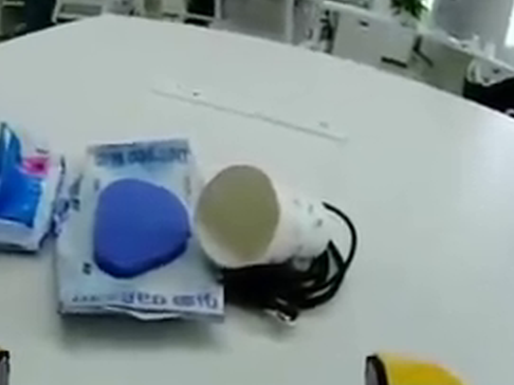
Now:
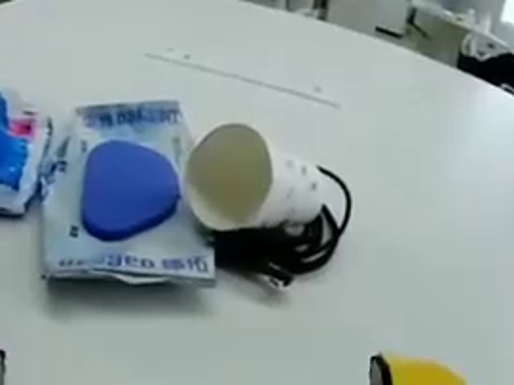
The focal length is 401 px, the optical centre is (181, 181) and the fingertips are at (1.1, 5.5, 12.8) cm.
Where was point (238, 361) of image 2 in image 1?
out of view
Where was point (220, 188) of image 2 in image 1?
[229, 226]
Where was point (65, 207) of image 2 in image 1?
[78, 244]
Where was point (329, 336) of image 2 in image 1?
[334, 369]
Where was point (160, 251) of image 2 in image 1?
[171, 288]
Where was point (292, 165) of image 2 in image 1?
[299, 203]
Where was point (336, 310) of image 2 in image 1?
[342, 342]
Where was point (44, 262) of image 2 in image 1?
[59, 298]
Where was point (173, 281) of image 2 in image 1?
[184, 317]
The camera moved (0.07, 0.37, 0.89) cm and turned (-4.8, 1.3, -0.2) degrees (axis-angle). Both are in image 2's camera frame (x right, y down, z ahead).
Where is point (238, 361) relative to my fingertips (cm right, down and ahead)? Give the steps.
Same point in image 1: out of view, so can't triangulate
Estimated depth ~ 20.8 cm
Right of the camera ~ 3.2 cm
Down from the camera ~ 10.1 cm
Offset = (right, down, depth) - fingertips = (3.2, 10.1, 20.8) - (1.1, 5.5, 12.8) = (2.1, 4.6, 8.0) cm
Between the fingers? no
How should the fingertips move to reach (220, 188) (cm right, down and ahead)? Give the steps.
Same point in image 1: (229, 226)
Lens distortion: small
Corrected for the turn = (229, 226) rotated by (4.8, -1.3, 0.2) degrees = (219, 192)
Disparity in y = 192 - 188 = 4 px, too small to triangulate
Estimated depth ~ 25.6 cm
Right of the camera = (x - centre x) * depth / focal length = (220 - 181) * 25.6 / 401 = 2.5 cm
Down from the camera = (y - centre y) * depth / focal length = (188 - 181) * 25.6 / 401 = 0.4 cm
Offset = (right, down, depth) - fingertips = (2.5, 0.4, 25.6) - (1.1, 5.5, 12.8) = (1.4, -5.1, 12.8) cm
Between the fingers? no
